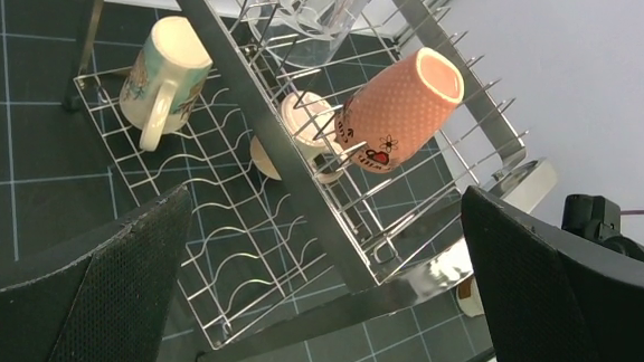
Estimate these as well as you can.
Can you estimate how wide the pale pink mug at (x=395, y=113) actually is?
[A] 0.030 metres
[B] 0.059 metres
B

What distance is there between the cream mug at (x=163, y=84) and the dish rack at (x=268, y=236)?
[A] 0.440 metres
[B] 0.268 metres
B

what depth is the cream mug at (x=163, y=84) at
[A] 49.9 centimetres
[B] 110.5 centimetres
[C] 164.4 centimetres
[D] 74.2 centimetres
A

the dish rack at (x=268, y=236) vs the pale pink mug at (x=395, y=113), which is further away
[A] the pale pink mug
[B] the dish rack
B

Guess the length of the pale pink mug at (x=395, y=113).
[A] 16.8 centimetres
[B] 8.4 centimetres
B

